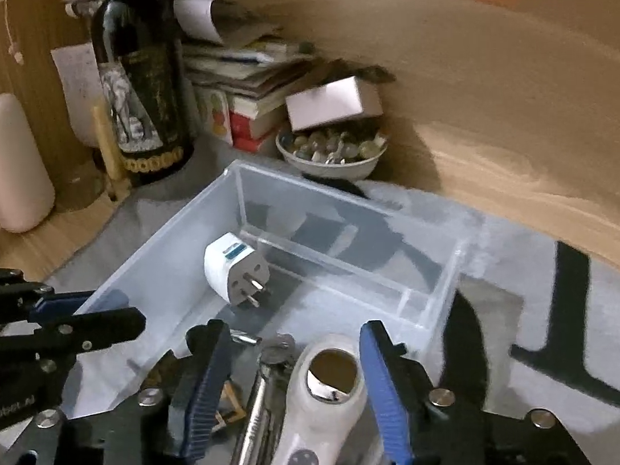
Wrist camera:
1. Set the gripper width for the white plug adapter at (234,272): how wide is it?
46 millimetres
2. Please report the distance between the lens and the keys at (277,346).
199 millimetres
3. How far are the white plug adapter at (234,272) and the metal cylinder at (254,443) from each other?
106 millimetres
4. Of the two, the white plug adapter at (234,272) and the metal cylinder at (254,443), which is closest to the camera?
the metal cylinder
